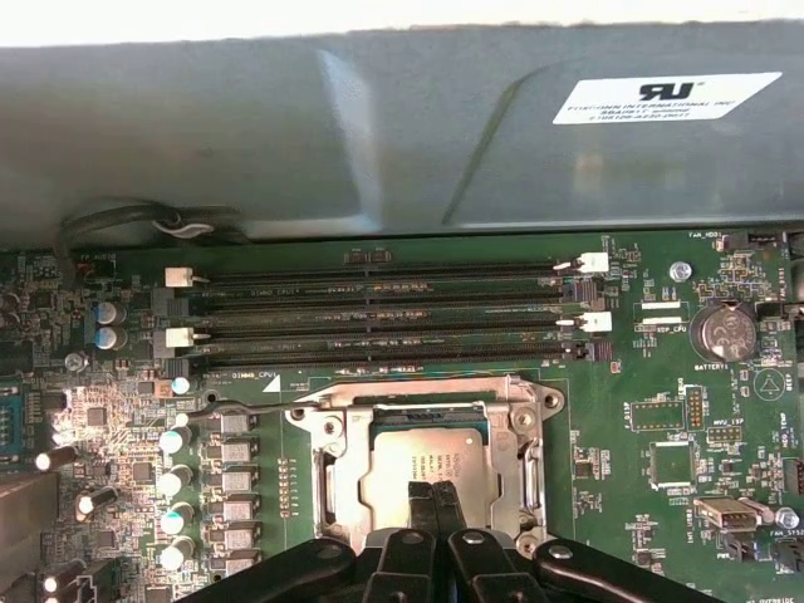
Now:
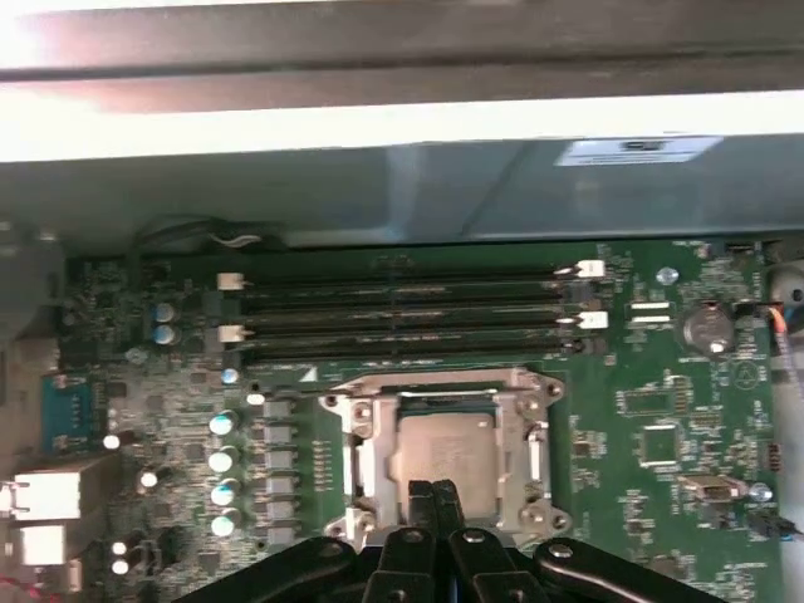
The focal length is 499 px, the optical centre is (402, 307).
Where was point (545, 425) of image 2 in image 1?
[542, 441]
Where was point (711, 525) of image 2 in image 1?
[731, 556]
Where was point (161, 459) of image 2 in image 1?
[104, 480]
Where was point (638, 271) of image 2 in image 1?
[648, 267]
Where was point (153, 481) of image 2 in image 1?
[91, 506]
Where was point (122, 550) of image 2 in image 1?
[53, 588]
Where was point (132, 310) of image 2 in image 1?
[72, 311]
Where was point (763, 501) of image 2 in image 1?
[790, 528]
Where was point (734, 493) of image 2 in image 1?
[758, 520]
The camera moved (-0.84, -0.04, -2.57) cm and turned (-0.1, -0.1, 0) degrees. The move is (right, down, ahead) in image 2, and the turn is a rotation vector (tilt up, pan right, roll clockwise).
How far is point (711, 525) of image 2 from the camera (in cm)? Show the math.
Match in image 1: (731, 556)
Lens distortion: small
Without the rotation = (731, 556) rotated by (0.1, 0.1, 0) degrees = (732, 555)
Shift in y = 555 - 525 = 30 px
Pixels from centre = 555 - 307 = 248 px
Depth = (focal length × move down - pixels from centre × move ahead) / shift = (499 × (-0.04) - 248 × (-2.57)) / 30 = (-19.96 - (-637.36)) / 30 = 617.4 / 30 = 20.6 cm
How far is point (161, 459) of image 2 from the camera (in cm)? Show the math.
Match in image 1: (104, 480)
Lens distortion: small
Without the rotation = (104, 480) rotated by (0.1, 0.1, 0) degrees = (105, 479)
Shift in x = 105 - 161 = -56 px
Pixels from centre = 105 - 402 = -297 px
Depth = (focal length × move right - pixels from centre × move ahead) / shift = (499 × (-0.84) - (-297) × (-2.57)) / (-56) = (-419.16 - 763.29) / (-56) = -1182.45 / (-56) = 21.1 cm
